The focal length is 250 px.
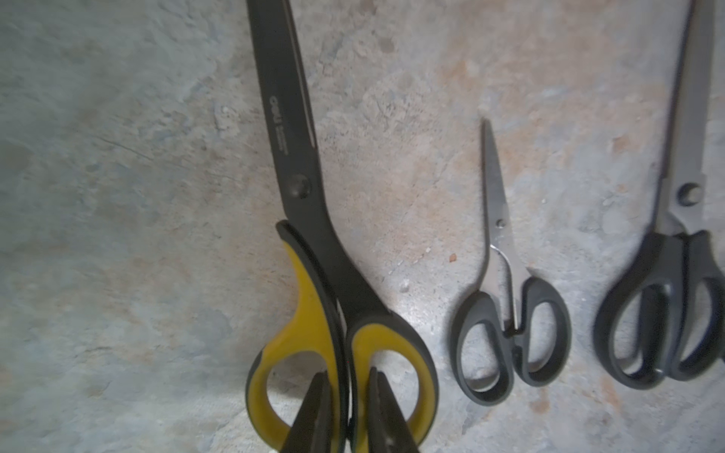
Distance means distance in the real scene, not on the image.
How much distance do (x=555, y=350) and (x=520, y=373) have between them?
2.1 cm

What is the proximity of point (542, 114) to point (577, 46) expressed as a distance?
25 mm

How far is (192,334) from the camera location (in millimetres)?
97

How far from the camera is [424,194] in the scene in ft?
0.325

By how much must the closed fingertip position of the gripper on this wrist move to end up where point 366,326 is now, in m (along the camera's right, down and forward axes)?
(0.004, -0.021, -0.009)

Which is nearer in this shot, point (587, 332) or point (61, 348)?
point (61, 348)

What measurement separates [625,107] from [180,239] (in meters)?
0.180

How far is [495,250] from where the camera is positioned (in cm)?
10.6

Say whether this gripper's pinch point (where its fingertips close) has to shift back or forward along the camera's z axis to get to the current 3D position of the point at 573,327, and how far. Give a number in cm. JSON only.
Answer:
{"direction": "forward", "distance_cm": 2.6}

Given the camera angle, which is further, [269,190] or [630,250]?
[630,250]

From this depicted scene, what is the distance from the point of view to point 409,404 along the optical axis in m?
0.116

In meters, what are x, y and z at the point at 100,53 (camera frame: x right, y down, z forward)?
(-0.077, -0.052, 0.077)

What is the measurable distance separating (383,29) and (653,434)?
24.0 cm

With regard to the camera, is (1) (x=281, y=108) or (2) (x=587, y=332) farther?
(2) (x=587, y=332)

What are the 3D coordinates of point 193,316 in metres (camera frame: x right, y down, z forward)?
(-0.061, 0.029, 0.096)

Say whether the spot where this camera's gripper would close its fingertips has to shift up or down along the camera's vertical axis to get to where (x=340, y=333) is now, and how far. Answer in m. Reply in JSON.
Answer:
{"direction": "up", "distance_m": 0.018}

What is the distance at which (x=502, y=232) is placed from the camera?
0.104 meters

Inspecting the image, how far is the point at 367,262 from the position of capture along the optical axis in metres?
0.101

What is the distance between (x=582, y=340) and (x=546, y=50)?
0.403 ft

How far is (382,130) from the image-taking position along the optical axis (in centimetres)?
9.2

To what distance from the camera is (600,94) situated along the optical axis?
101 millimetres

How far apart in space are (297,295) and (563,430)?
15.5 centimetres

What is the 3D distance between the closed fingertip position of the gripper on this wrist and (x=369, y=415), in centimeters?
3.1

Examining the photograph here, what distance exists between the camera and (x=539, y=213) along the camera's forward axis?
10.7 centimetres

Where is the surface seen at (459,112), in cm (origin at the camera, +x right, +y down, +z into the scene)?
(4.0, -4.3, 9.5)
